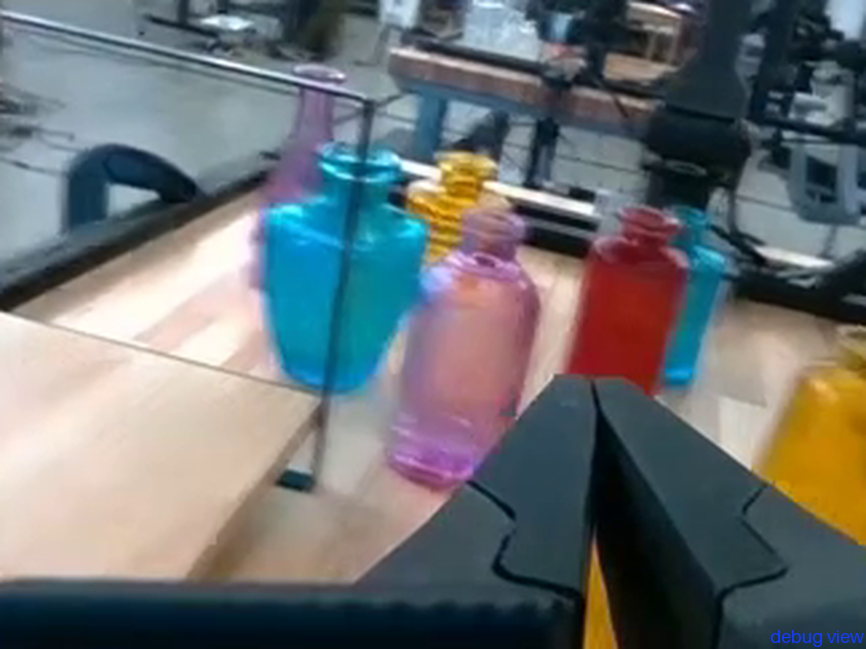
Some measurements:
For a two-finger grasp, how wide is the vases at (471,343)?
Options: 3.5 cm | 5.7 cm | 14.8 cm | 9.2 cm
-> 5.7 cm
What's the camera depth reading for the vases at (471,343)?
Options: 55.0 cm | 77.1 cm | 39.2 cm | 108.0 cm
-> 39.2 cm
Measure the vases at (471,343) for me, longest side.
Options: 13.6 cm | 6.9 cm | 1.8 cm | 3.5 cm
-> 13.6 cm
